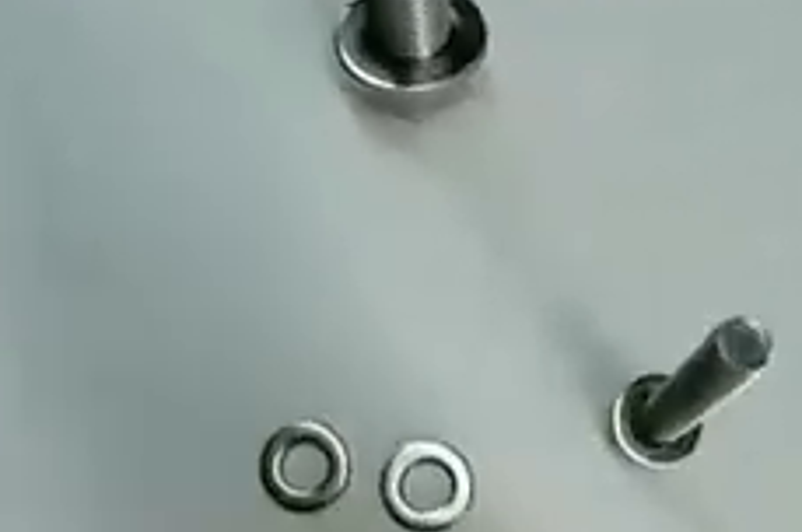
| the small metal washer at (x=418, y=456) width (real) | 1.8cm |
| camera-to-small metal washer at (x=418, y=456) distance | 15.6cm |
